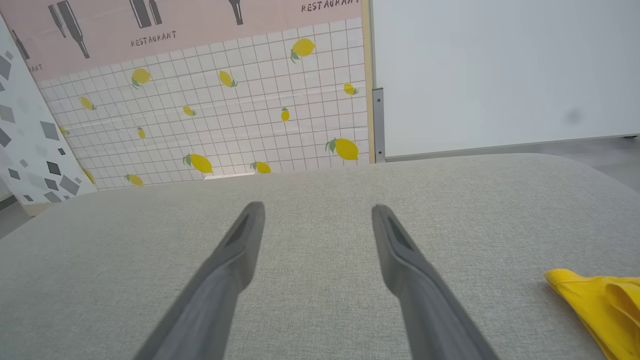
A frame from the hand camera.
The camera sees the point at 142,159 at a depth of 109 cm.
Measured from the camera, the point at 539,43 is 90 cm away.
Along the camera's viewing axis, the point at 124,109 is 99 cm out.
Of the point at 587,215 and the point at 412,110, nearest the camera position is the point at 587,215.
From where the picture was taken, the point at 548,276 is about 22 cm away.
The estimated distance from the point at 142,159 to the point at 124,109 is 21 cm.
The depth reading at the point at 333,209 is 37 cm.
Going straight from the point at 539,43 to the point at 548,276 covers 101 cm.
